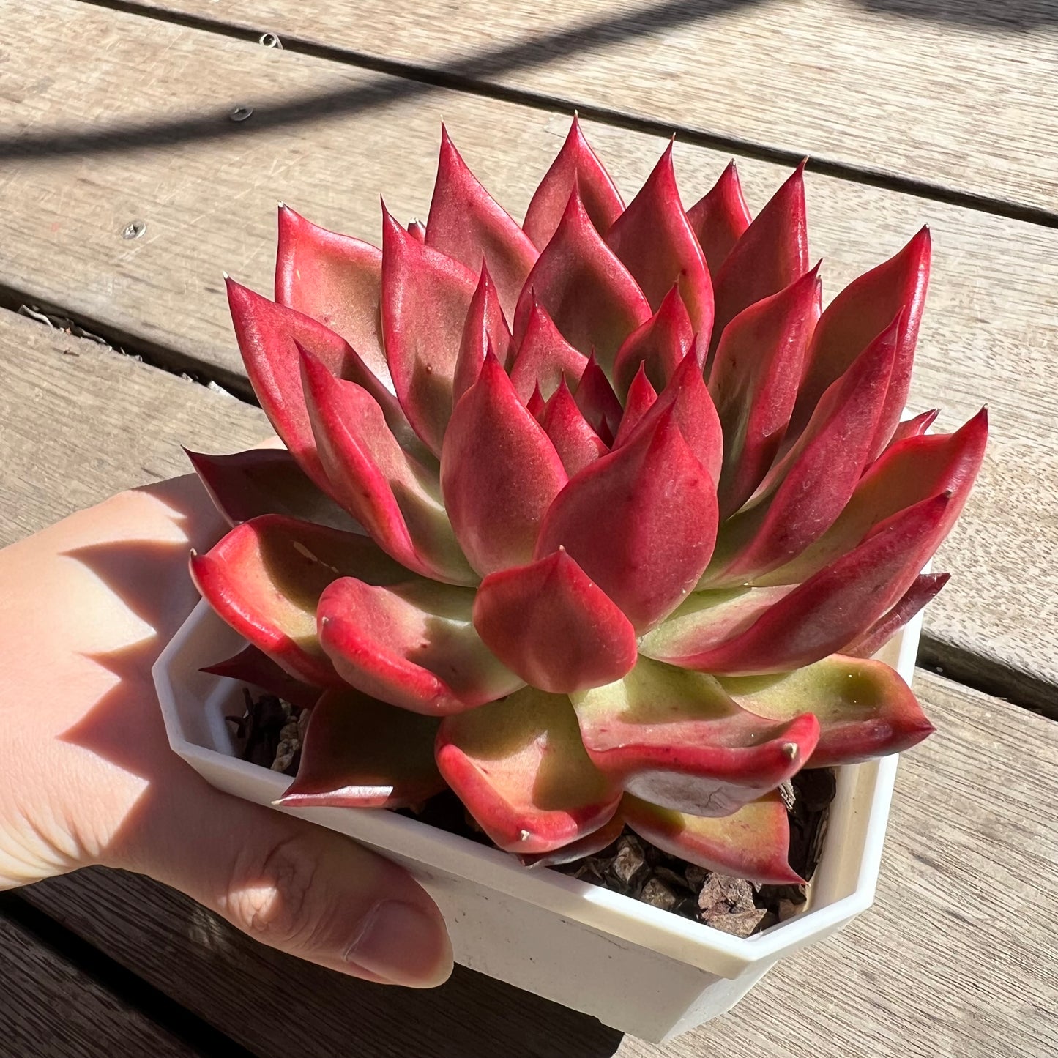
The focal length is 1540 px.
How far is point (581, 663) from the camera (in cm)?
21.9
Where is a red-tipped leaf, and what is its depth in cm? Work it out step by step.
Location: (409, 644)
Endpoints: (318, 606), (513, 689)
Size in the image = sqrt((513 - 318)^2 + (689 - 606)^2) = 212 px
Physical size: about 3.2 cm
Distance = focal length * physical size / size in the image = 1540 * 3.2 / 212 = 23.2 cm
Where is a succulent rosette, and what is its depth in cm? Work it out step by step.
Location: (585, 508)
Endpoints: (198, 470), (941, 539)
Size in the image = sqrt((941 - 198)^2 + (539 - 470)^2) = 746 px
Physical size: about 11.4 cm
Distance = focal length * physical size / size in the image = 1540 * 11.4 / 746 = 23.5 cm
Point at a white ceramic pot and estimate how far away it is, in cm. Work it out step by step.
Location: (551, 903)
Endpoints: (176, 750), (842, 925)
Size in the image = sqrt((842 - 176)^2 + (925 - 750)^2) = 689 px
Physical size: about 11.3 cm
Distance = focal length * physical size / size in the image = 1540 * 11.3 / 689 = 25.3 cm
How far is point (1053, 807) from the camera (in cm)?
30.9
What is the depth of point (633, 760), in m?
0.213
